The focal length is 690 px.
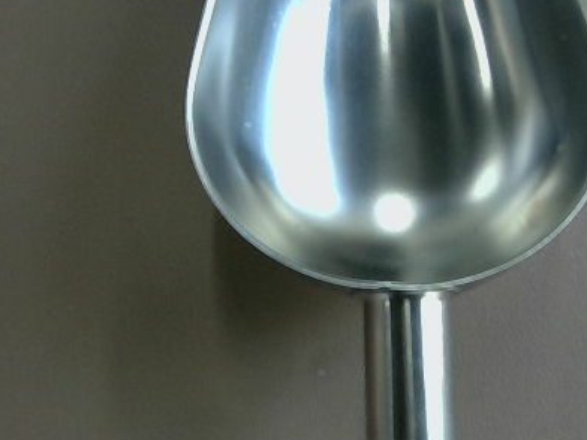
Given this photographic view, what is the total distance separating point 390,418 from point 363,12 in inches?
4.07

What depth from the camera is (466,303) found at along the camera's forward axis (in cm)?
18.9

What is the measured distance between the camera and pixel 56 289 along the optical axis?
0.202 metres

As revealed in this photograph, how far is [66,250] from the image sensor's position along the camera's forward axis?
0.203 metres

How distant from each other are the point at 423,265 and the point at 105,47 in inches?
4.62

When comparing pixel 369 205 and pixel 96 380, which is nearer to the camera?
pixel 369 205

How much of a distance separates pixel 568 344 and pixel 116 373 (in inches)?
4.89

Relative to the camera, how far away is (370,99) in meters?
0.177

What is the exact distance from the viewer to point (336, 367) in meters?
0.191

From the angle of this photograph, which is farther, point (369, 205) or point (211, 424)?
point (211, 424)

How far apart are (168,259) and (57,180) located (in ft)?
0.132

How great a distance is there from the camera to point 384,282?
0.495 feet

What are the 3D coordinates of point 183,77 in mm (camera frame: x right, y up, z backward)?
(-32, 42, -206)

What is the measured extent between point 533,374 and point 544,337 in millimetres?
10

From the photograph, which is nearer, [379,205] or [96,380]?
[379,205]

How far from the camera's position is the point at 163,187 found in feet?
0.664

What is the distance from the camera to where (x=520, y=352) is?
185 millimetres

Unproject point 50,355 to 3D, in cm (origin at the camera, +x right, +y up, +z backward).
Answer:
(-6.7, -3.7, -20.0)

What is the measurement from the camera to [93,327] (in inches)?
7.87

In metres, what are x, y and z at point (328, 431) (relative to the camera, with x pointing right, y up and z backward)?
(0.010, -0.057, -0.189)

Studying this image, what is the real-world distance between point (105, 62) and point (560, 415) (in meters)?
0.163
